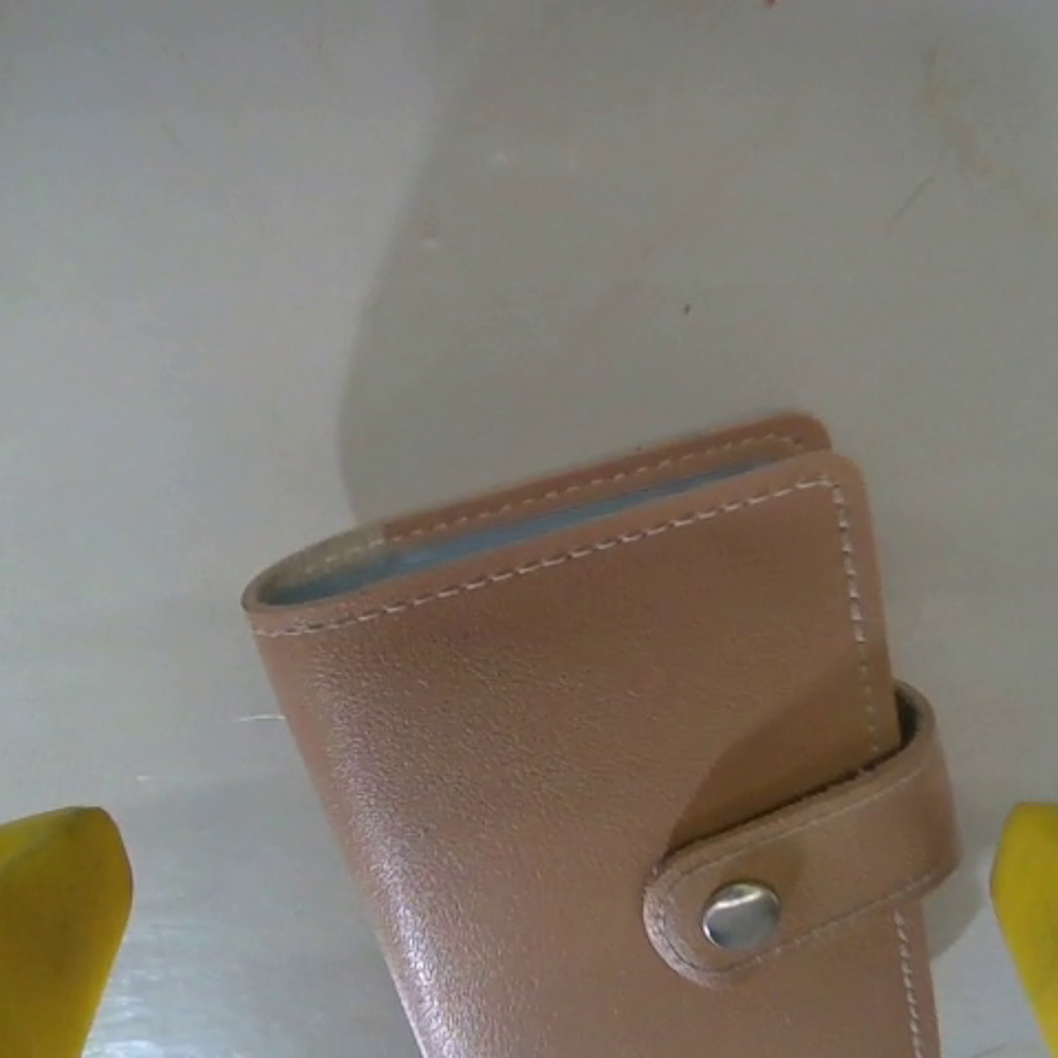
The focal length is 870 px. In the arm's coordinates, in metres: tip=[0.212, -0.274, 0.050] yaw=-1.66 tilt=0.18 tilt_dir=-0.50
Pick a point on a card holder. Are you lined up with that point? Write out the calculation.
Card holder: at (627, 772)
Going straight down, the gripper lands at: (551, 803)
Error right in the image ≈ 0.009 m
Error up in the image ≈ 0.004 m
Image right, in the arm's axes = (cos(yaw), sin(yaw)) = (cos(-1.66), sin(-1.66)) = (-0.089, -0.996)
Image up, in the arm's axes = (-sin(yaw), cos(yaw)) = (0.996, -0.089)
Move = error right * image right + error up * image up = 0.009 * (-0.089, -0.996) + 0.004 * (0.996, -0.089) = (0.003, -0.009) m
Goal = tip + move = (0.212, -0.274) + (0.003, -0.009) = (0.215, -0.283) m
Length of the move = sqrt(0.003^2 + (-0.009)^2) = 0.009 m
Lined up (within 0.02 m)? 0.009 < 0.02, so yes
